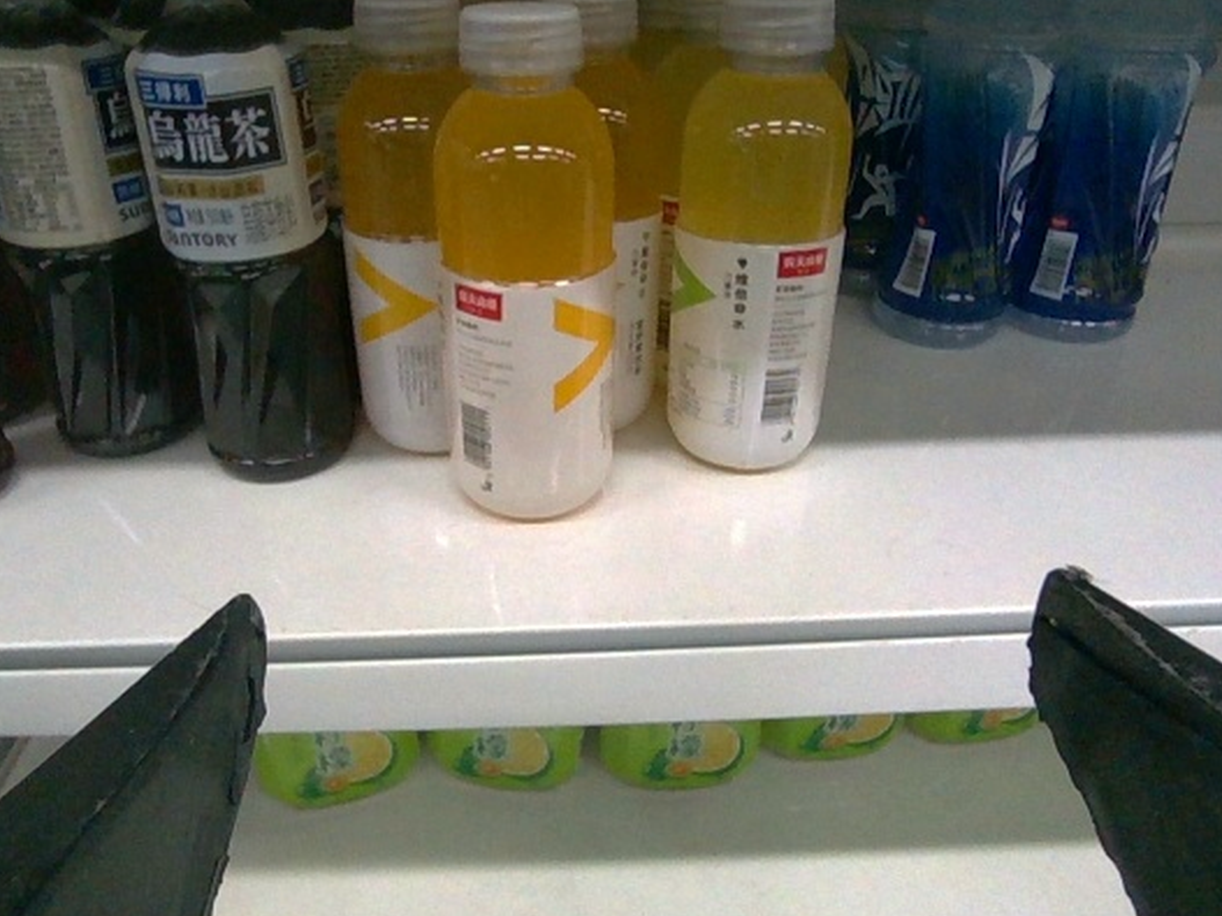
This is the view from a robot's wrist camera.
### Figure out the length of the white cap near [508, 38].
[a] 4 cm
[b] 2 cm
[a] 4 cm

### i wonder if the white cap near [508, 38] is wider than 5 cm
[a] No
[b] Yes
[a] No

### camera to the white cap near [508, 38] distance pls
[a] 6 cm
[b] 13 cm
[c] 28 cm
[c] 28 cm

